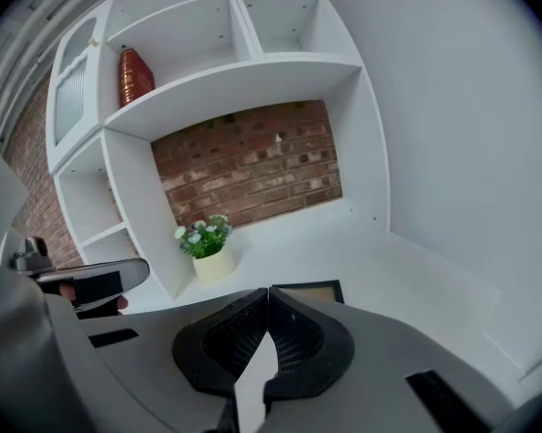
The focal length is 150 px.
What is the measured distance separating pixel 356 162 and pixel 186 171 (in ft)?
2.124

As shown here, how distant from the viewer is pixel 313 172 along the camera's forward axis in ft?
2.057

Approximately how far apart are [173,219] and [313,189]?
592 mm

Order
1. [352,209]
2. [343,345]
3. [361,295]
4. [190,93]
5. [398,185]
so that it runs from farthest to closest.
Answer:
[352,209]
[398,185]
[190,93]
[361,295]
[343,345]

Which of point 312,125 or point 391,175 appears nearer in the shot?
point 391,175

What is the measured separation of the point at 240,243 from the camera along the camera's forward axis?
566 mm

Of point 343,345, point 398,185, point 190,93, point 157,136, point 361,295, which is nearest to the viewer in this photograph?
point 343,345

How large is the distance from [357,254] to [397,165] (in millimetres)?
265

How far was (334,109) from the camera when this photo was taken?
1.505ft

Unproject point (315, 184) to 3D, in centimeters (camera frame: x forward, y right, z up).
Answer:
(64.2, 20.0, 14.6)

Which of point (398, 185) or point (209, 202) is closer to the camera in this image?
point (398, 185)

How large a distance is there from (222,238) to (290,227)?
26.9 cm

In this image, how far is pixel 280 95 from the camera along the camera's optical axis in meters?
0.409

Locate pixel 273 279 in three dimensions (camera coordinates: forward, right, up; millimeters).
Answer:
(360, 7, -161)

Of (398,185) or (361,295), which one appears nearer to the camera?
(361,295)

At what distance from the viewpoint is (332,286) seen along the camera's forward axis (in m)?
0.276

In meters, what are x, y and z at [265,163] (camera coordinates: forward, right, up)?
(0.585, -0.021, 0.217)

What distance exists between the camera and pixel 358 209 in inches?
20.68

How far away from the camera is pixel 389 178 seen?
1.160ft

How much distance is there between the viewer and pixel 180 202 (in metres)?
0.566

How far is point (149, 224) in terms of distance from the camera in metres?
0.346

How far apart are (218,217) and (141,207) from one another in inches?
9.12

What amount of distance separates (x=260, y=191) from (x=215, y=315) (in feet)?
1.879
